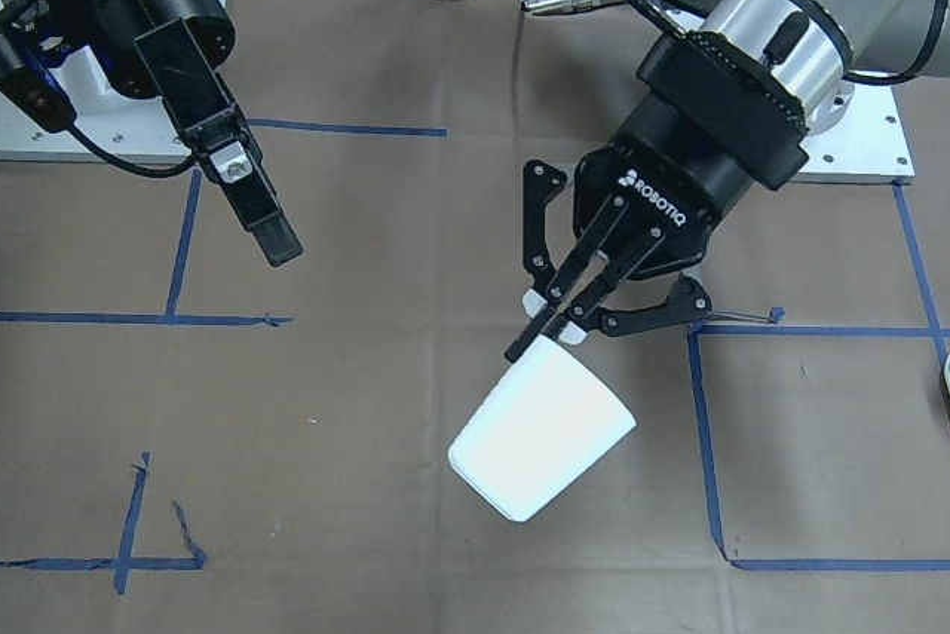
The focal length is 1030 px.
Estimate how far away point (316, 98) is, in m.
1.104
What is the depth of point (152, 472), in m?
0.883
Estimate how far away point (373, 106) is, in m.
1.106
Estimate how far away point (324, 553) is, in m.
0.854
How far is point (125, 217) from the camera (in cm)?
102.2
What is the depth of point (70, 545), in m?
0.846
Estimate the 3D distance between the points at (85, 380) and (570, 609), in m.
0.477
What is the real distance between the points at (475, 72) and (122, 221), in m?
0.410
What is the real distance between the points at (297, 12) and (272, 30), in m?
0.037
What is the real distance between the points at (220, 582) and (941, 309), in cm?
71.5
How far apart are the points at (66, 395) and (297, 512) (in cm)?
24.1
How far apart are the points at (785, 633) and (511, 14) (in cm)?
73.5
